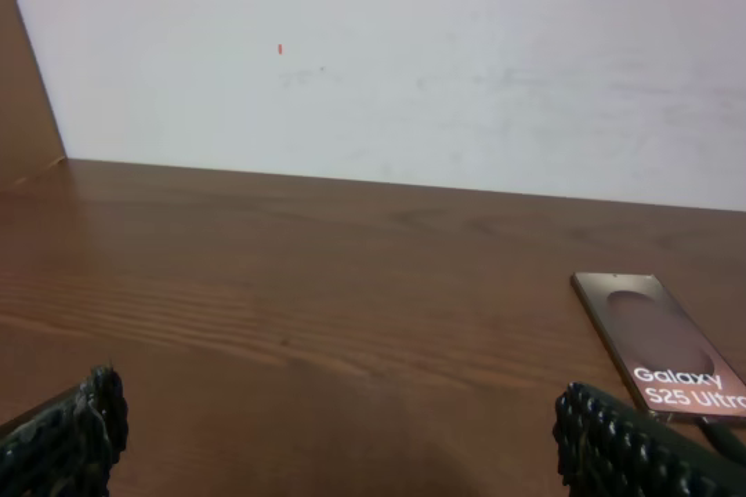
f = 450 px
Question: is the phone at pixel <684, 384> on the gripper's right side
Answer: yes

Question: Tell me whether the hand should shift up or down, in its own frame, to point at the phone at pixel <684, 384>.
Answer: down

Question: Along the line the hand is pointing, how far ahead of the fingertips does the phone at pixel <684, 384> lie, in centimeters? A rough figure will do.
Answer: about 16 centimeters

